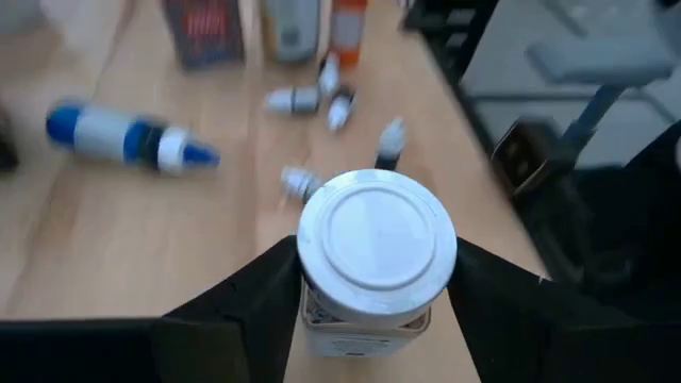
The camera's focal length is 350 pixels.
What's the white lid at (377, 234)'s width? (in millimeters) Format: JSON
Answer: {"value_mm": 46}
